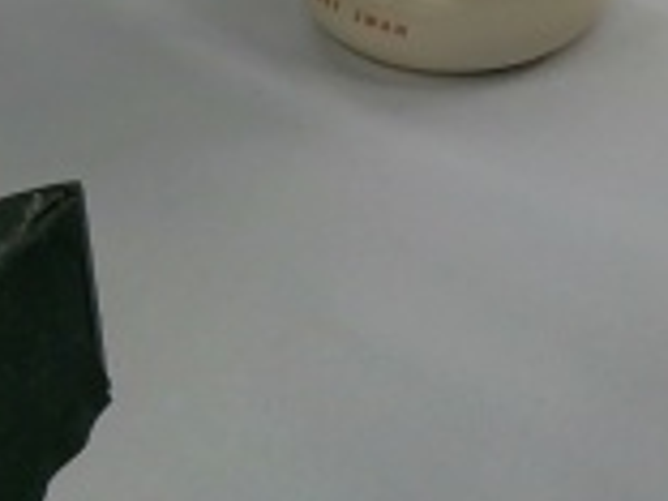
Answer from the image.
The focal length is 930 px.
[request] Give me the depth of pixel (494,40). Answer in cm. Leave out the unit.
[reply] 26.8
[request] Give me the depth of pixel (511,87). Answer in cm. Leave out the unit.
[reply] 28.0
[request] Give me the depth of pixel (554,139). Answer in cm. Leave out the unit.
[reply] 26.1
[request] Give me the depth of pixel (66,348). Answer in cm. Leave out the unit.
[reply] 8.6
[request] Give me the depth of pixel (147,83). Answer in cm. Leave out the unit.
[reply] 29.0
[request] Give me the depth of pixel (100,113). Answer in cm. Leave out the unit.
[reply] 28.0
